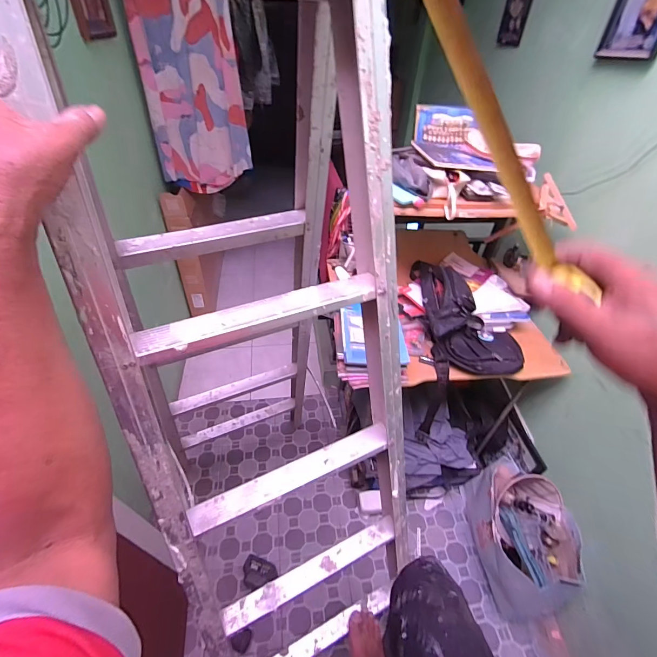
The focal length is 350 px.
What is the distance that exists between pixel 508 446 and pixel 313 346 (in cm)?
111.1

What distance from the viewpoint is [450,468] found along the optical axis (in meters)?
1.36

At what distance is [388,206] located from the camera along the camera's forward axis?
1.515ft

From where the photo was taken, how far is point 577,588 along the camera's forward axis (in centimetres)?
107.6

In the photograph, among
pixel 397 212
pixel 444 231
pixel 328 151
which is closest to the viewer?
pixel 328 151

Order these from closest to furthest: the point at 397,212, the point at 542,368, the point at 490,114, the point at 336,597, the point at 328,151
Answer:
1. the point at 490,114
2. the point at 328,151
3. the point at 397,212
4. the point at 542,368
5. the point at 336,597

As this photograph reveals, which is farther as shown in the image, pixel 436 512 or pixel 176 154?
pixel 176 154

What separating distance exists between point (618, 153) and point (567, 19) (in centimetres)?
57.9

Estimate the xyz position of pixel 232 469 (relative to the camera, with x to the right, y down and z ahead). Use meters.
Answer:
(-0.436, 0.638, 1.587)

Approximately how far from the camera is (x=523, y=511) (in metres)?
1.20

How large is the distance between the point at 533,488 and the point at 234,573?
112.2cm

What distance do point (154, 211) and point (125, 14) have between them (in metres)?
0.75

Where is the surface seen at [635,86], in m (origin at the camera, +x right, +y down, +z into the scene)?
(0.834, -0.658, 0.954)

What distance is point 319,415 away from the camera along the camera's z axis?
71.19 inches

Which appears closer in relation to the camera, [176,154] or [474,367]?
[474,367]

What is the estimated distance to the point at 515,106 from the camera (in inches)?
57.78

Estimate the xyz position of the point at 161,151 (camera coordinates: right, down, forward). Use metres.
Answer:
(-0.806, -0.856, 1.699)

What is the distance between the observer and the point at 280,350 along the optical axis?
6.996 ft

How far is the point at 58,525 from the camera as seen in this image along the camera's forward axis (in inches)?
9.98

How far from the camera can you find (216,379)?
1.97m

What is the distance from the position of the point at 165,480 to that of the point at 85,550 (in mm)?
230

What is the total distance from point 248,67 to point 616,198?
6.870 ft
